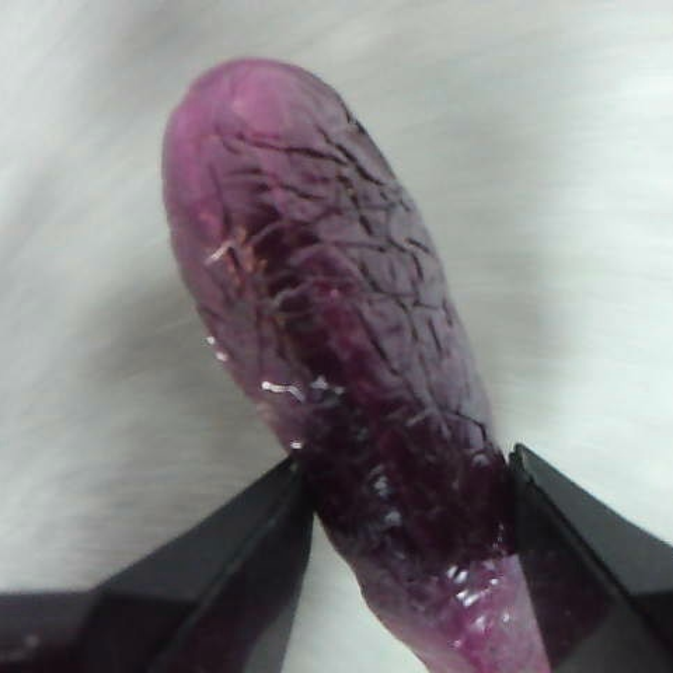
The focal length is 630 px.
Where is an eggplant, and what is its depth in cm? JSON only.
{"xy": [340, 352], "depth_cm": 9.9}
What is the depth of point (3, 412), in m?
0.142
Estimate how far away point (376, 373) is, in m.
0.101
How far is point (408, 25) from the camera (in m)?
0.181
